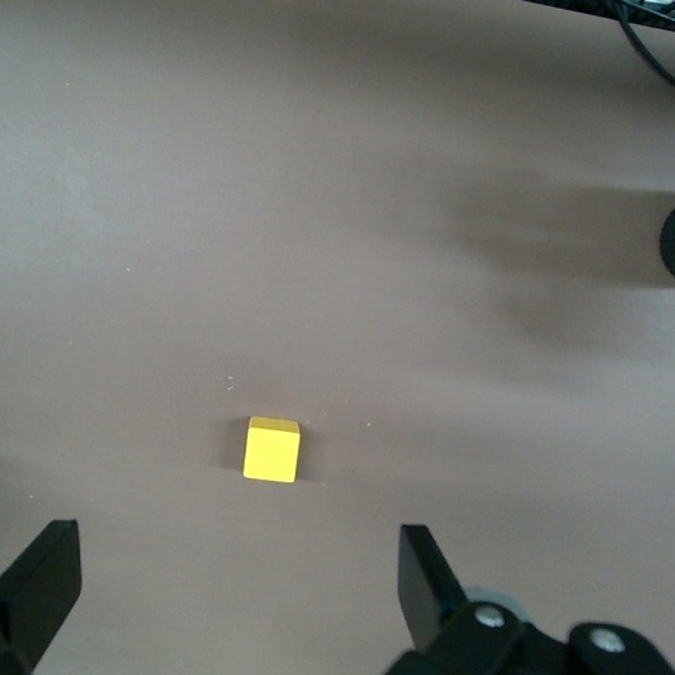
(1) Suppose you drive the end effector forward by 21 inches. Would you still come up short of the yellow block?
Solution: no
